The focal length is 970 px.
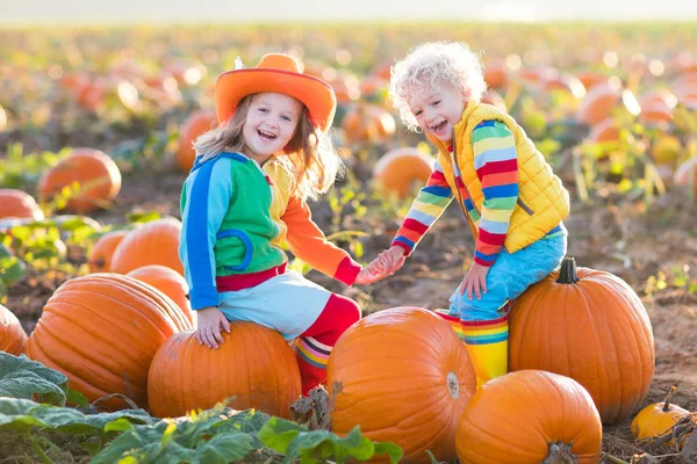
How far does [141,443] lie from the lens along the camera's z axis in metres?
2.73

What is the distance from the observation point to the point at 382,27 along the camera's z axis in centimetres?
3148

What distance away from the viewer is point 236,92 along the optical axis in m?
3.82

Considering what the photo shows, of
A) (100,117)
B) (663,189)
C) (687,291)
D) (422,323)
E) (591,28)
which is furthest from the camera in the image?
(591,28)

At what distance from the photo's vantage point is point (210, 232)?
3.62 meters

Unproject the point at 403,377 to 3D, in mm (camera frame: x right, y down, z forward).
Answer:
(184, 487, 3232)

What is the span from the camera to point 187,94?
43.5 feet

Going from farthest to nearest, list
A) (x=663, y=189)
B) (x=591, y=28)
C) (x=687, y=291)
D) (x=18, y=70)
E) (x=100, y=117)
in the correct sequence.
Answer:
(x=591, y=28) → (x=18, y=70) → (x=100, y=117) → (x=663, y=189) → (x=687, y=291)

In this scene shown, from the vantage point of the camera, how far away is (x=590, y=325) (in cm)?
369

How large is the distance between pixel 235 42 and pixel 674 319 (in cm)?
2264

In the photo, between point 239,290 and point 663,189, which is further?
point 663,189

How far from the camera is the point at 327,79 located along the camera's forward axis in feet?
41.9

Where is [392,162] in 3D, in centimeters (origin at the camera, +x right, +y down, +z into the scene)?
(33, -53, 738)

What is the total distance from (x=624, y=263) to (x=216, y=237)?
2940mm

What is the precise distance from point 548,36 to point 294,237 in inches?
869

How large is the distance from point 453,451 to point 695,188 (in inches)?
176

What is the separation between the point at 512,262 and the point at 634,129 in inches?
161

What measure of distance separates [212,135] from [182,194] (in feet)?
0.87

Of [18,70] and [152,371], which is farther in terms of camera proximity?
[18,70]

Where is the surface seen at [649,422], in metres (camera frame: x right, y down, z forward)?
(1.08, 0.68, 3.46)

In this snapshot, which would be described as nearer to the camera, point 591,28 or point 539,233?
point 539,233

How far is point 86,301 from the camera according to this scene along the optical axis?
3.83 m

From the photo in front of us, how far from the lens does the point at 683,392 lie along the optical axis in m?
3.95
